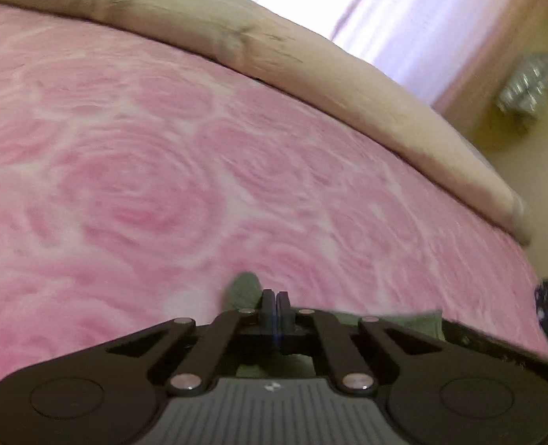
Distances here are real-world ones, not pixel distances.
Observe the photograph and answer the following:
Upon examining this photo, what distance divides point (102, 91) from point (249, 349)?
266mm

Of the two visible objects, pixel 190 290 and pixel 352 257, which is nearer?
pixel 190 290

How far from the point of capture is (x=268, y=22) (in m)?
0.449

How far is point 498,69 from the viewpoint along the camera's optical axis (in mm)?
1349

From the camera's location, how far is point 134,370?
60mm

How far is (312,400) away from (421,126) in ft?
2.128

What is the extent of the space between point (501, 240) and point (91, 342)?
946mm

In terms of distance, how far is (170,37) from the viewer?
392mm

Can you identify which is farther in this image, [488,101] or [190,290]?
[488,101]

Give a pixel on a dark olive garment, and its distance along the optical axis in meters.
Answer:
[243, 289], 0.161 meters

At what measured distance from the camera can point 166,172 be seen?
0.647 feet

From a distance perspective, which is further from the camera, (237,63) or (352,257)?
(237,63)

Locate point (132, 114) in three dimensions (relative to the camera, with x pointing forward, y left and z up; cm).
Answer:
(22.6, 12.3, 9.6)

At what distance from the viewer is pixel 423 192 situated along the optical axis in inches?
19.70

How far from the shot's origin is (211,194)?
208 mm

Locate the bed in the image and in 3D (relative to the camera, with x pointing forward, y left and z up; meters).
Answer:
(120,172), at (0.173, 0.100, 0.034)

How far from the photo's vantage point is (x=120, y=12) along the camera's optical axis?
346 mm

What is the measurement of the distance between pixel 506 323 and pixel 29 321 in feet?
1.750

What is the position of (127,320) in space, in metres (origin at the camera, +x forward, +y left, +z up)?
(0.114, 0.065, -0.043)
